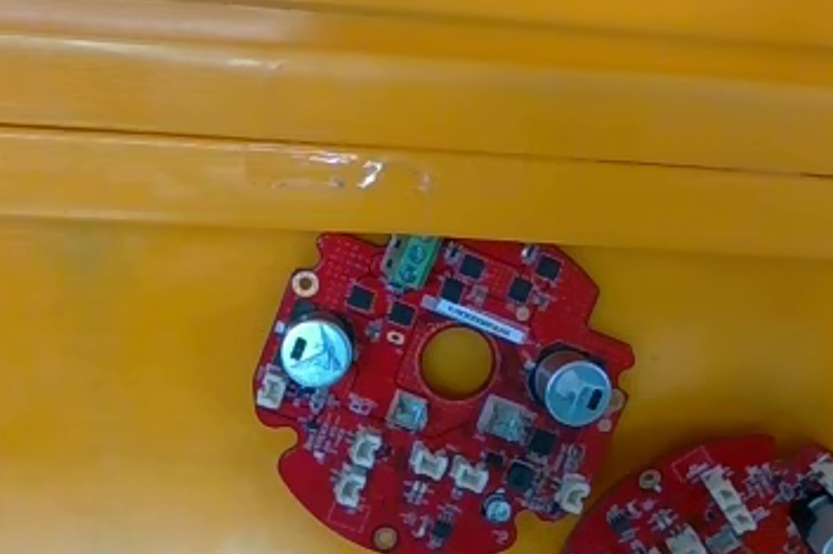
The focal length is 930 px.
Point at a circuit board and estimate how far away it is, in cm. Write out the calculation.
Pixel: (343, 359)
Edges: (255, 388), (620, 411)
Size in pixels = sqrt((620 - 255)^2 + (411 - 388)^2) = 366 px
True size ≈ 9.3 cm
Depth = focal length * true size / size in pixels = 930 * 9.3 / 366 = 23.6 cm
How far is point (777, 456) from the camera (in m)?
0.250
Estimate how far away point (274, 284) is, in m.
0.227
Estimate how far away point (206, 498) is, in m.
0.248
